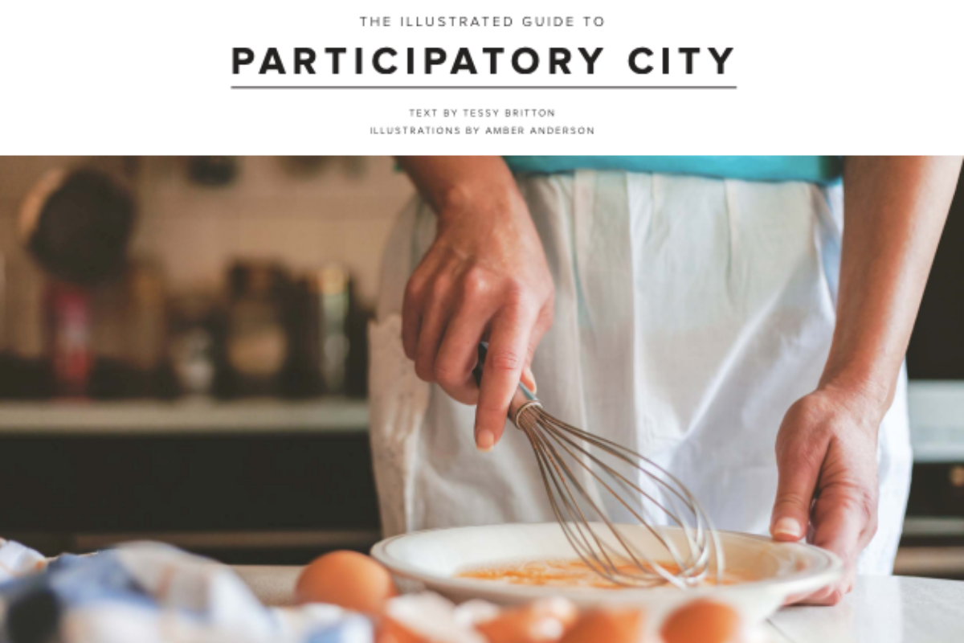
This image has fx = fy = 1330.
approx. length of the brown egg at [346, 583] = 4.8 cm
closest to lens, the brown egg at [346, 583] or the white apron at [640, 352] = The brown egg
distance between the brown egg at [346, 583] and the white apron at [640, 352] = 46.3 cm
